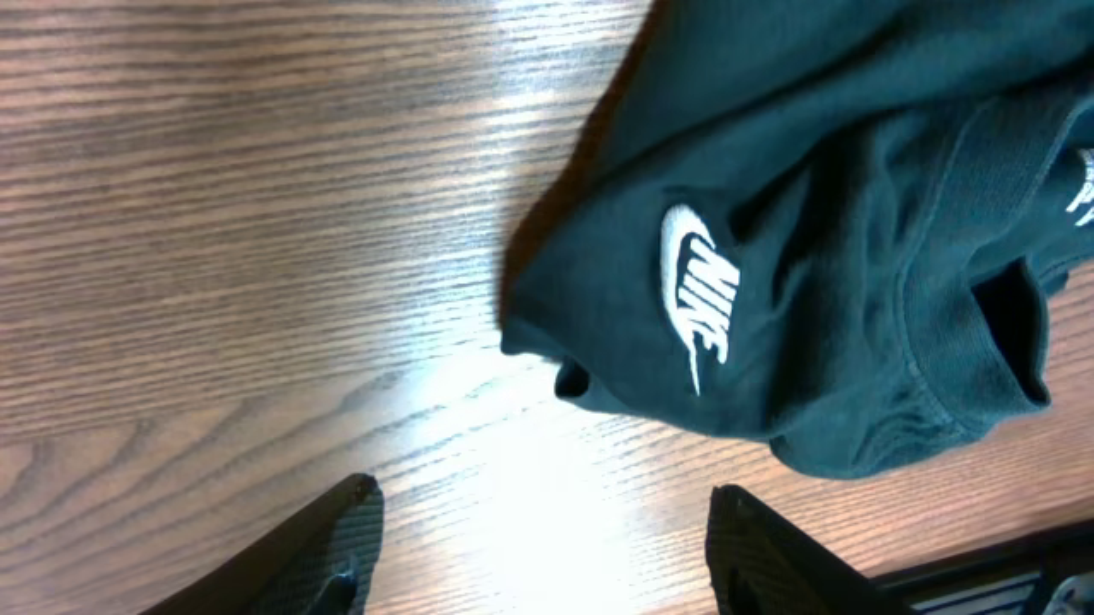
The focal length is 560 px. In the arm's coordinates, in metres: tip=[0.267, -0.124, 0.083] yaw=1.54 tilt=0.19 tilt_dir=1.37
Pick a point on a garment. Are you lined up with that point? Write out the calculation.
Garment: at (811, 255)
Going straight down, the gripper lands at: (490, 276)
Gap right in the image ≈ 0.101 m
Gap up in the image ≈ 0.007 m
Image right, in the arm's axes = (cos(yaw), sin(yaw)) = (cos(1.54), sin(1.54)) = (0.031, 1.000)
Image up, in the arm's axes = (-sin(yaw), cos(yaw)) = (-1.000, 0.031)
Move = gap right · image right + gap up · image up = 0.101 · (0.031, 1.000) + 0.007 · (-1.000, 0.031) = (-0.004, 0.101) m
New position = tip + move = (0.267, -0.124) + (-0.004, 0.101) = (0.263, -0.023) m
Distance to move = √((-0.004)² + 0.101²) = 0.101 m
Lined up (within 0.02 m)? 0.101 ≥ 0.02, so no
